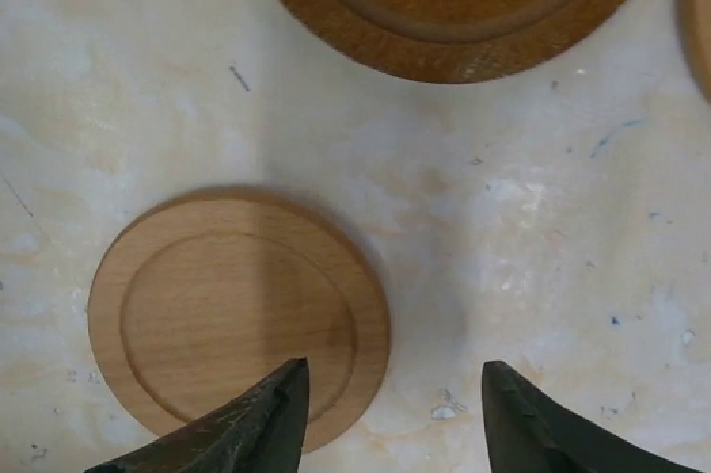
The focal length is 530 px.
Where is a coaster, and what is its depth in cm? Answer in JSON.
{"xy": [223, 286], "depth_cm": 15.4}
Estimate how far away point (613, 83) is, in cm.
14.2
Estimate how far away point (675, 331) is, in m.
0.172
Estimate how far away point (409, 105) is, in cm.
14.2
